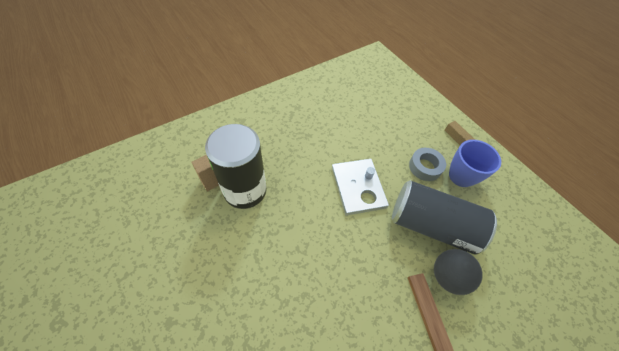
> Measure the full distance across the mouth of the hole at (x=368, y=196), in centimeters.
2.5 centimetres
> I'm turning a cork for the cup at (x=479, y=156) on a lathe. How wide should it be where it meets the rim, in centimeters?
5.6 centimetres
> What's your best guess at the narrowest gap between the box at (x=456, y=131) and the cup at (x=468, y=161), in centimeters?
3.2 centimetres
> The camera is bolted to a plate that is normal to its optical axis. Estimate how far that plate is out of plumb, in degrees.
58°
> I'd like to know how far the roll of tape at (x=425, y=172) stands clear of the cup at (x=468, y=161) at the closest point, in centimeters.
0.6 centimetres
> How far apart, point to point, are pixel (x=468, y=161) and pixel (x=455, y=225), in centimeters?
15.9 centimetres
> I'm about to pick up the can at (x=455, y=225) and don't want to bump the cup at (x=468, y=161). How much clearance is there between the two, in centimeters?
4.5 centimetres
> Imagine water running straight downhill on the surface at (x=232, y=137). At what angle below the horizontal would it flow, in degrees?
0°
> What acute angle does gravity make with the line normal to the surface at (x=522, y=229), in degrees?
0°
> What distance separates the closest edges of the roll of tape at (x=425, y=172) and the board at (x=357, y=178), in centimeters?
6.3 centimetres
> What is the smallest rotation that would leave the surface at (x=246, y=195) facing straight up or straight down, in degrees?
90°
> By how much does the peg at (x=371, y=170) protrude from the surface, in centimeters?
1.7 centimetres
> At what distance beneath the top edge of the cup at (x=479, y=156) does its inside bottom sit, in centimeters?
5.7 centimetres
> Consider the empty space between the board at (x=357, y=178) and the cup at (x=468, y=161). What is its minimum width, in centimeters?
11.6 centimetres
